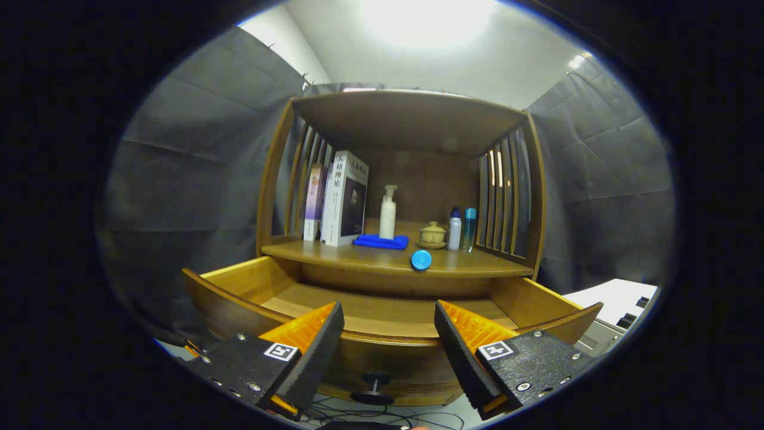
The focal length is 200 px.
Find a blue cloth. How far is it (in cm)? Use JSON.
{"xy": [370, 240], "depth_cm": 51.3}
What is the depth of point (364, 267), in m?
0.307
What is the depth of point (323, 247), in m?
0.427
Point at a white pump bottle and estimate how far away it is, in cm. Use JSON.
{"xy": [388, 205], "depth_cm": 56.0}
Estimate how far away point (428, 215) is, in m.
0.659
